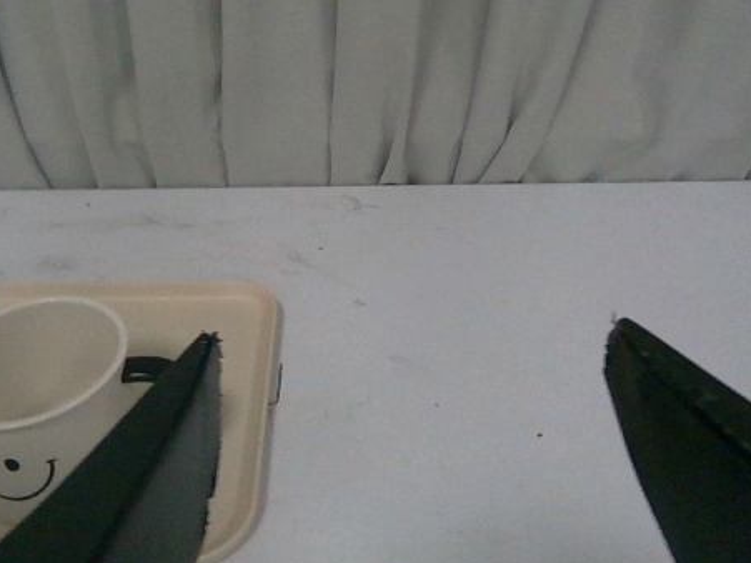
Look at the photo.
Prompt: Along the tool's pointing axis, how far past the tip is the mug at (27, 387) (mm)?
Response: 191

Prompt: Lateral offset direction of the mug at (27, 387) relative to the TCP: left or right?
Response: left

